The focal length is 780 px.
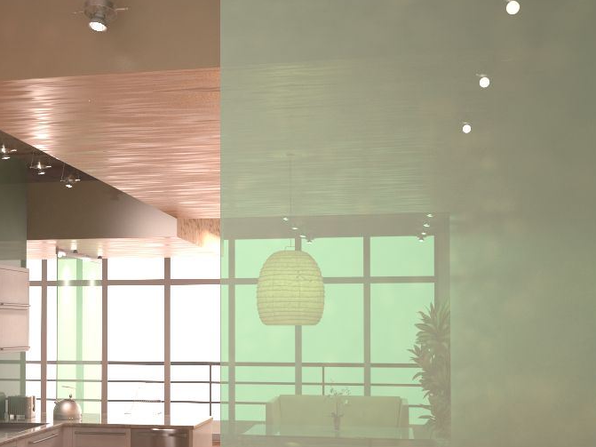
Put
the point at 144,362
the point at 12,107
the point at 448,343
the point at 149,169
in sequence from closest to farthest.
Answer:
the point at 448,343
the point at 12,107
the point at 149,169
the point at 144,362

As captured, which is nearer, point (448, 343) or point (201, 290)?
point (448, 343)

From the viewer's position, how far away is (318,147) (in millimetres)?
2047

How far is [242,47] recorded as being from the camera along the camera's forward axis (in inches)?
82.9

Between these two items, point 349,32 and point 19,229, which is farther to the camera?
point 19,229

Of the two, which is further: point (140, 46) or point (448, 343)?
point (140, 46)

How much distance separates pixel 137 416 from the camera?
724cm

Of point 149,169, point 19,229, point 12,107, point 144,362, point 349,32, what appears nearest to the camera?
point 349,32

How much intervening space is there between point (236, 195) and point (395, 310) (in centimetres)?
51

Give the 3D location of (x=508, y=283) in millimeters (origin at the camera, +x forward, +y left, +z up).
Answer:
(1948, -513, -147)

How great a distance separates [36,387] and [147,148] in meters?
8.68

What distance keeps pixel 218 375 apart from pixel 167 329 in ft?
3.53

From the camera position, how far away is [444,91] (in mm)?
2028

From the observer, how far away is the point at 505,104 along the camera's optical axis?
2.00 meters

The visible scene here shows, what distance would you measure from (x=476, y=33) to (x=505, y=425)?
3.17 ft

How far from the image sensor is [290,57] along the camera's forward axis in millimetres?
2086

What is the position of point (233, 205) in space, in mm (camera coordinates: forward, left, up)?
(2054, 169, 45)

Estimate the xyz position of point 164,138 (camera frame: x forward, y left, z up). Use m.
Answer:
(4.37, 0.74, 0.47)

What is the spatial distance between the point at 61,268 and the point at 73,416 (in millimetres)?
2180

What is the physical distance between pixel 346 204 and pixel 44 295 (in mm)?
11082

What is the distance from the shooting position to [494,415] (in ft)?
6.26

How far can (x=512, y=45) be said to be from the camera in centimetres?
202

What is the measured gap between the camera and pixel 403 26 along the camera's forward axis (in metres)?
2.06
